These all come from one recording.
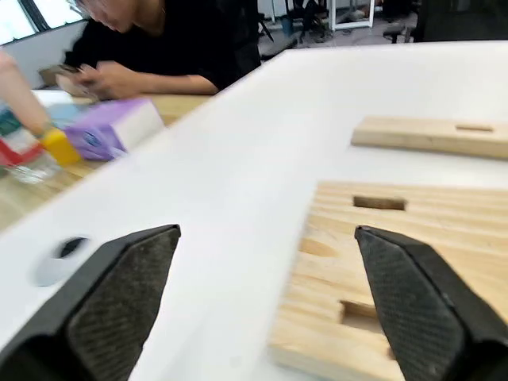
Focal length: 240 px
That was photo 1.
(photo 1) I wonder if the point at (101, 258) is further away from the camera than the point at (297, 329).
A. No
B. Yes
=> A
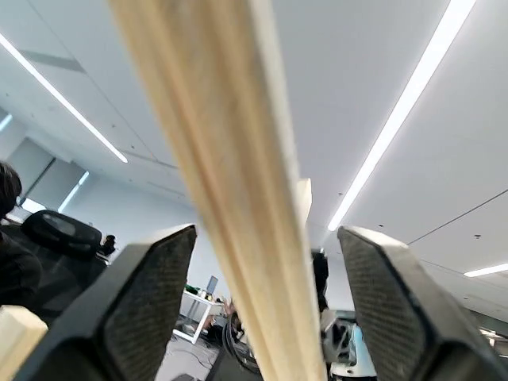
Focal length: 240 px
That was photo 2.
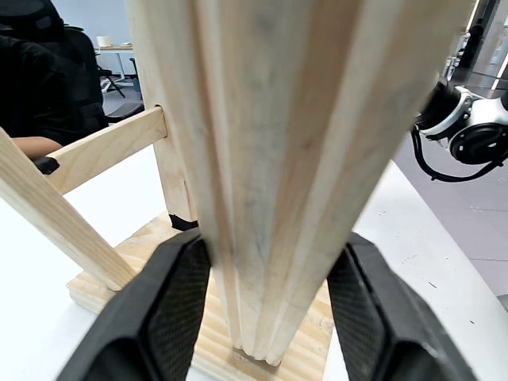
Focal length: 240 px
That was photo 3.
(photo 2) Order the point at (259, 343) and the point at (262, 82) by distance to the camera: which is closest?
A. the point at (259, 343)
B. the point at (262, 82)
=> B
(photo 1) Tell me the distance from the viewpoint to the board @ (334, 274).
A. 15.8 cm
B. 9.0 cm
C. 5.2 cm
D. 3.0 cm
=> A
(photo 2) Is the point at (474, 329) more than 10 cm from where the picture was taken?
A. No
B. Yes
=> A
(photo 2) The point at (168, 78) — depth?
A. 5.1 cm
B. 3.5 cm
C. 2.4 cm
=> A
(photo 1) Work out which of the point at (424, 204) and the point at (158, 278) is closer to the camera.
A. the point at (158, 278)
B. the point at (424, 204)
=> A
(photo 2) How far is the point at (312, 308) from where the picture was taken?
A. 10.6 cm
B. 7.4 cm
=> A
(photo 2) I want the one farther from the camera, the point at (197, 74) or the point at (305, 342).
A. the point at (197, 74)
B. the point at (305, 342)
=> B
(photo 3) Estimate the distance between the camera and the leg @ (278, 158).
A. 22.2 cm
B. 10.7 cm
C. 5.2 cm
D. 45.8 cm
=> C
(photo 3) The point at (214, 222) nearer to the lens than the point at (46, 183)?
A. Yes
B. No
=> A
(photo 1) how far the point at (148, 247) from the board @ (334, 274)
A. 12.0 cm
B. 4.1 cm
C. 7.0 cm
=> A
